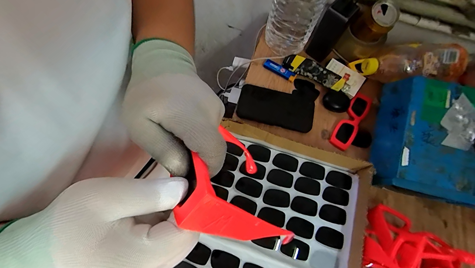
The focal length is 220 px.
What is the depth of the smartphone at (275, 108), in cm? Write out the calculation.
Opposite edges: (238, 99), (313, 117)
Actual size across the view ≈ 17.1 cm
Size in pixels = sqrt((313 - 238)^2 + (117 - 99)^2) = 77 px
Distance from the camera = focal length * actual size / size in pixels = 220 * 17.1 / 77 = 48.9 cm
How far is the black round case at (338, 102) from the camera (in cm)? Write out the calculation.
Opposite edges: (322, 101), (350, 101)
Actual size across the view ≈ 6.3 cm
Size in pixels = 350 - 322 = 28 px
Distance from the camera = focal length * actual size / size in pixels = 220 * 6.3 / 28 = 49.5 cm
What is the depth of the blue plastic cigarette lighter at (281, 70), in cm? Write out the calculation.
Opposite edges: (264, 62), (294, 78)
Actual size across the view ≈ 8.2 cm
Size in pixels = sqrt((294 - 264)^2 + (78 - 62)^2) = 34 px
Distance from the camera = focal length * actual size / size in pixels = 220 * 8.2 / 34 = 53.1 cm
